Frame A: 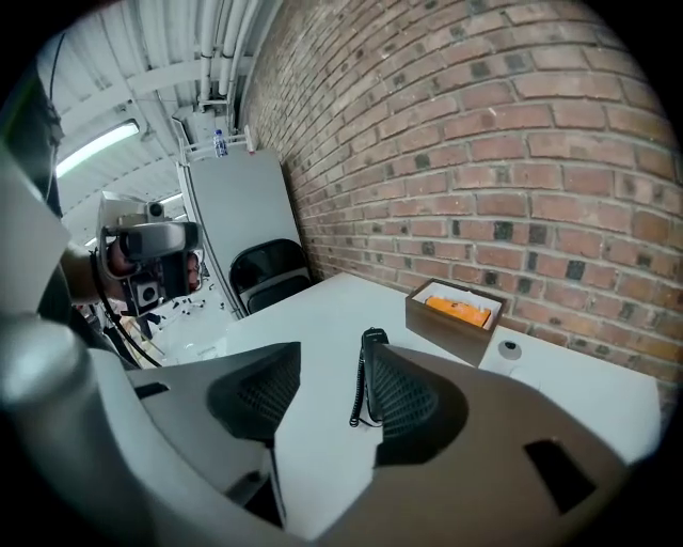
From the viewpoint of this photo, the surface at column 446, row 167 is 30.3 centimeters away.
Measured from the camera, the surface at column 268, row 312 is 62.7 centimeters away.
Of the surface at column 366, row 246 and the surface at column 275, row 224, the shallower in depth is the surface at column 366, row 246.
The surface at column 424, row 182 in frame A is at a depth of 36.3 centimeters.
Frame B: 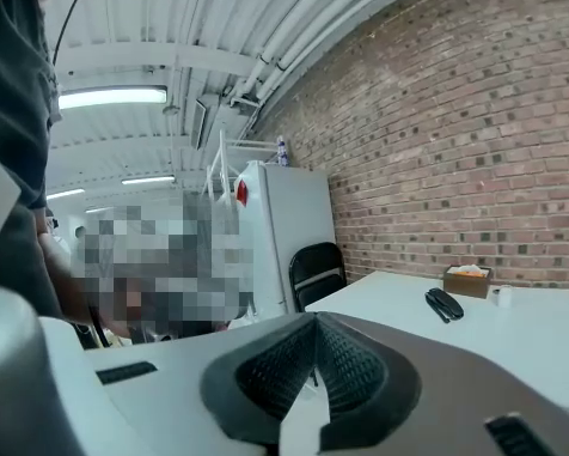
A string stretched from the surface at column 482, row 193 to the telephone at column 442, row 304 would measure 54.7 centimeters.
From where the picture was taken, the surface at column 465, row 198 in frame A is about 30.0 centimeters away.
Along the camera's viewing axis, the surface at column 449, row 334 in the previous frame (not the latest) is 28.4 centimeters out.
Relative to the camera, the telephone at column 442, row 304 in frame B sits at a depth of 47.3 centimeters.
